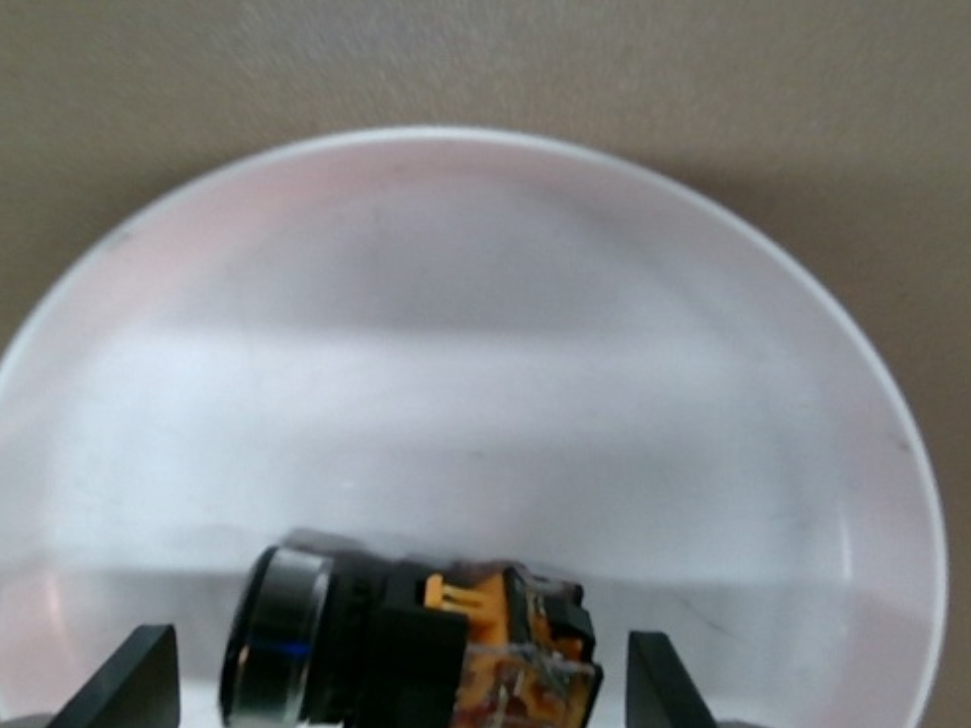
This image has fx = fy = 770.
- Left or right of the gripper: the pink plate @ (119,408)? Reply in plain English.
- Left for the pink plate @ (119,408).
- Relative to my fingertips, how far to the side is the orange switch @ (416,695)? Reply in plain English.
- Approximately 0.3 cm to the right.
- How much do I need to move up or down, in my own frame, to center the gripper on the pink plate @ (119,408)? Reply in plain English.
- 5.4 cm up in the wrist view.
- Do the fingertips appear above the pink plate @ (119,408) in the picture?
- No.
